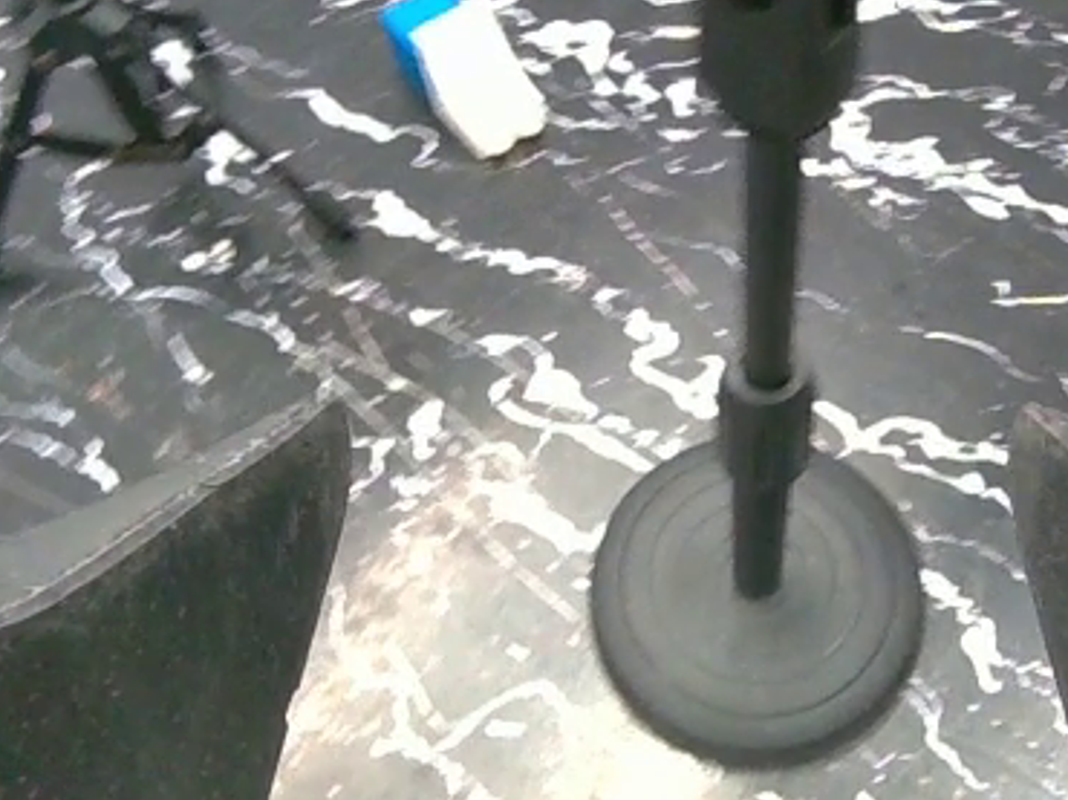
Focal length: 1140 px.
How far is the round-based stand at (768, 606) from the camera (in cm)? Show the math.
True span ≈ 10.8 cm
Edge pixels: (593, 606), (922, 606)
Span in the image = 922 - 593 = 329 px
Depth = focal length · true span / span in the image = 1140 · 10.8 / 329 = 37.4 cm
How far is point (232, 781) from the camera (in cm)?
11.4
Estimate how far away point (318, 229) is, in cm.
47.4
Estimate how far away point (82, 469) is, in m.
0.41
